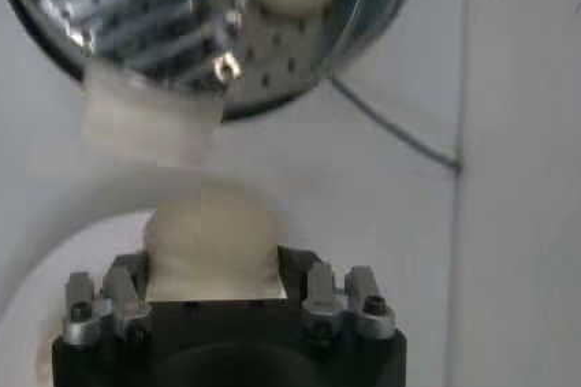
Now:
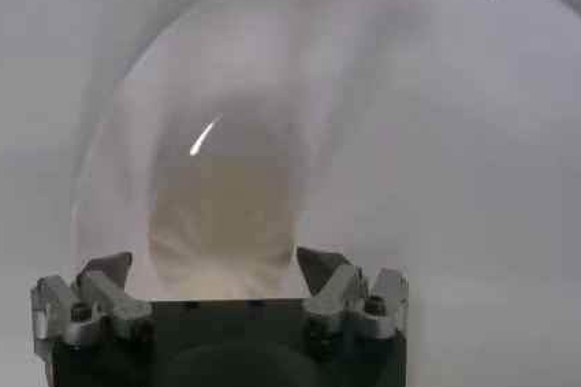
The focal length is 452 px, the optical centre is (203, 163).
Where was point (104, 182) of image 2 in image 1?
[10, 336]
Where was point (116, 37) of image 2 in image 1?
[27, 244]
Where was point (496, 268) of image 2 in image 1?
hidden
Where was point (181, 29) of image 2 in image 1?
[65, 249]
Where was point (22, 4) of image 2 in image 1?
out of view
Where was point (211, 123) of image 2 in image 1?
hidden
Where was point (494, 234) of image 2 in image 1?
hidden
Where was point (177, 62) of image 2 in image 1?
[61, 266]
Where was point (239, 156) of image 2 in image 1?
hidden
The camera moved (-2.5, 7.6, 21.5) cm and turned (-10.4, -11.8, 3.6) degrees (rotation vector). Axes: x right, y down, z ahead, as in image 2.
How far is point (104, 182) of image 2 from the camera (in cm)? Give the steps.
Same point in image 1: (10, 336)
Lens distortion: small
Without the rotation = (10, 336) rotated by (10.4, 11.8, -3.6) degrees = (127, 247)
Parallax in y = 247 - 182 = 65 px
Pixels from centre = 247 - 163 = 84 px
Depth = (focal length * move down - pixels from centre * move ahead) / parallax = (452 * 7.6 - 84 * 21.5) / 65 = (3435.2 - 1806) / 65 = 1629.2 / 65 = 25.1 cm
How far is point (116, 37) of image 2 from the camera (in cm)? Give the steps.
Same point in image 1: (27, 244)
Lens distortion: small
Without the rotation = (27, 244) rotated by (10.4, 11.8, -3.6) degrees = (132, 166)
Parallax in y = 166 - 37 = 129 px
Pixels from centre = 166 - 163 = 3 px
Depth = (focal length * move down - pixels from centre * move ahead) / parallax = (452 * 7.6 - 3 * 21.5) / 129 = (3435.2 - 64.5) / 129 = 3370.7 / 129 = 26.1 cm
